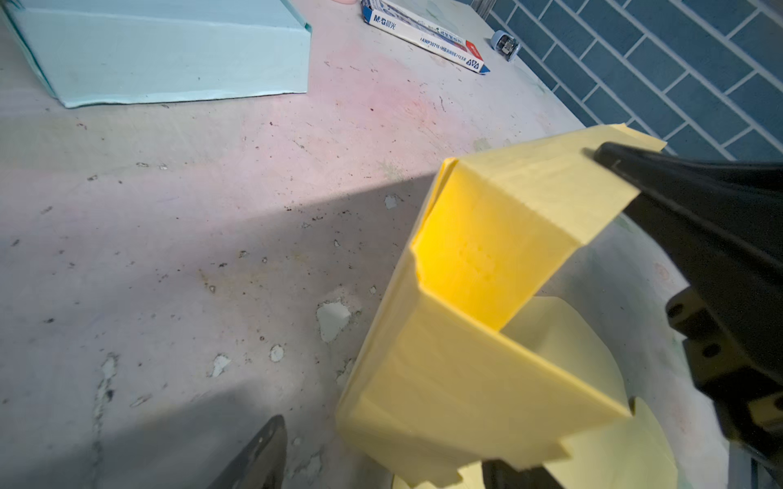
The lateral shift required before the jaws line up with the light-blue box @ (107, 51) is 0.138 m to the left.
Looking down the gripper's axis, the fingertips are behind the light-blue box by 0.113 m.
